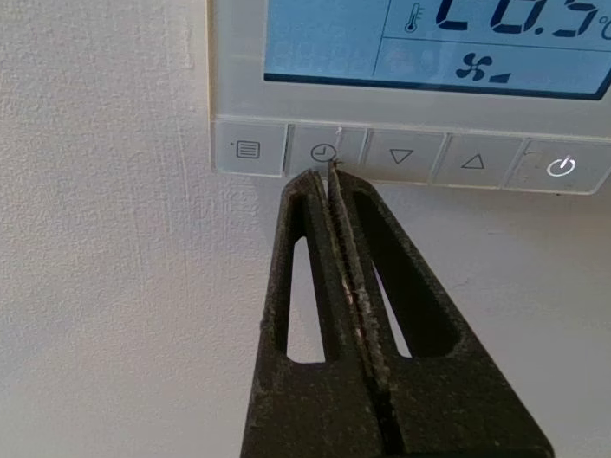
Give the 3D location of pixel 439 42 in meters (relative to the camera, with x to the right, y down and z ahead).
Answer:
(0.024, -0.034, 0.103)

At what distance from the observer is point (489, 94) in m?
0.11

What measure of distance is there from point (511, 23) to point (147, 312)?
0.471ft

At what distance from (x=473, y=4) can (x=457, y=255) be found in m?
0.09

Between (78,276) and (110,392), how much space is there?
76 mm

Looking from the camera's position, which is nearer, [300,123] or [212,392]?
[300,123]

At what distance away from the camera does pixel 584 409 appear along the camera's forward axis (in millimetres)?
248

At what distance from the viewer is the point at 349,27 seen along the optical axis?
0.325 ft

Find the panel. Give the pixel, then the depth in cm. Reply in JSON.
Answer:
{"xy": [237, 13], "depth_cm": 9.5}

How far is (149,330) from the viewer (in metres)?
0.20

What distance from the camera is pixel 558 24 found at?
0.10 meters

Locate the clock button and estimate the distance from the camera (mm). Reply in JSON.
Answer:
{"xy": [323, 151], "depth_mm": 118}

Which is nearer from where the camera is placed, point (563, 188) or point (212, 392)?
point (563, 188)

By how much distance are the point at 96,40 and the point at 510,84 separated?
0.08m

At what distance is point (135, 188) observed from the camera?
0.483ft

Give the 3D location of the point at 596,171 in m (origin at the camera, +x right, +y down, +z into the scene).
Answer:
(0.061, -0.012, 0.124)

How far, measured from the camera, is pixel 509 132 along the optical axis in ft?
0.38

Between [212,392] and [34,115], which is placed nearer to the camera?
[34,115]

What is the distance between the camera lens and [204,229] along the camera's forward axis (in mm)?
160
